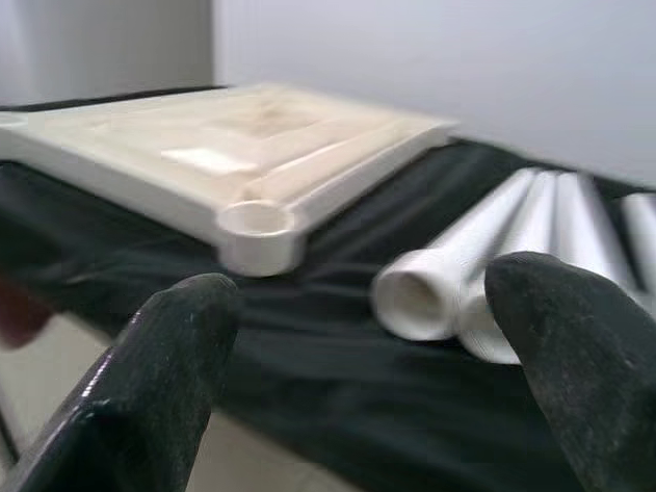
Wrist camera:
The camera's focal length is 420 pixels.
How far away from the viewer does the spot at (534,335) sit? 3.2 inches
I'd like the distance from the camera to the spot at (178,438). 2.6 inches
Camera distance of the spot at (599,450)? 2.6 inches
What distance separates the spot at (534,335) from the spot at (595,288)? 0.6 inches
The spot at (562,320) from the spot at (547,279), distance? 0.4 inches
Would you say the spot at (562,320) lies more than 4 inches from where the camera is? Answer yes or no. no
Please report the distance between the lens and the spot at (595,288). 2.8 inches
